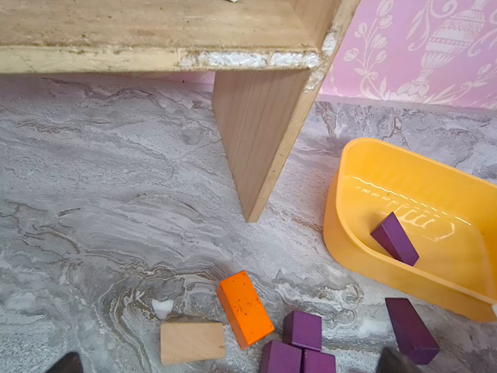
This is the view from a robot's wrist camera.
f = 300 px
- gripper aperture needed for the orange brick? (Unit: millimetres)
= 35
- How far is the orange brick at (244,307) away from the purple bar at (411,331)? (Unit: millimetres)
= 181
